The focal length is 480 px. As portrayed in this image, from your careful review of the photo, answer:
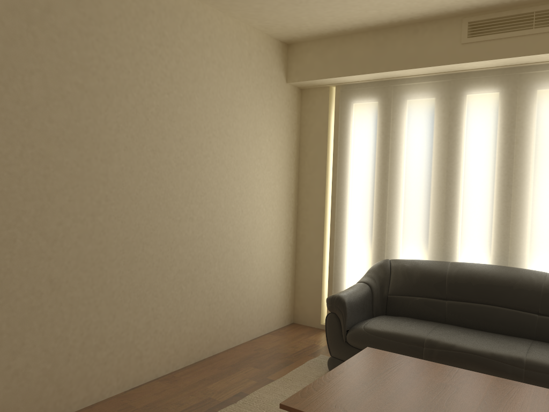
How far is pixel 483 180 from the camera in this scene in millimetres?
4170

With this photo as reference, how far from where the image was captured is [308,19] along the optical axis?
4.19 m

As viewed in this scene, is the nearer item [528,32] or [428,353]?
[428,353]

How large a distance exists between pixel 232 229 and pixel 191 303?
780mm

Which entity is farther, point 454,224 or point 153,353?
point 454,224

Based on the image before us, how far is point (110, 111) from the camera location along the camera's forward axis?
3.22 metres

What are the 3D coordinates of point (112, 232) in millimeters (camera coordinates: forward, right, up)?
(3285, -1120, -180)

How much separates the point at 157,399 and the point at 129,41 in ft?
8.25

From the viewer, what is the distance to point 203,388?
3.53 metres

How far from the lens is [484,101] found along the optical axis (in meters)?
4.16

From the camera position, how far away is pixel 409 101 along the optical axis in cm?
454

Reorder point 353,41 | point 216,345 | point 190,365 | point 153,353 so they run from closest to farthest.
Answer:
1. point 153,353
2. point 190,365
3. point 216,345
4. point 353,41

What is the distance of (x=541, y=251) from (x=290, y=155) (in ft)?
8.29

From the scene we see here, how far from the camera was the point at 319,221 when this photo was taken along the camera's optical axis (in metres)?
5.12

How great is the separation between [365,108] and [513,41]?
1448 mm

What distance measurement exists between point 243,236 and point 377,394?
7.71 ft

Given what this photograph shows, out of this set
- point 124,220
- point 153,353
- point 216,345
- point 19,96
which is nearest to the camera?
point 19,96

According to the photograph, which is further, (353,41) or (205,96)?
(353,41)

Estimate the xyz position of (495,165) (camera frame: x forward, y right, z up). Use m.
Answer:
(4.12, 1.92, 0.35)

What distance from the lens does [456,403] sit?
2.34m

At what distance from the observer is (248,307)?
4.63 m

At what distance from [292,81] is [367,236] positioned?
5.84ft

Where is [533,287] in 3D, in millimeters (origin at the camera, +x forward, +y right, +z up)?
(3619, 1973, -618)
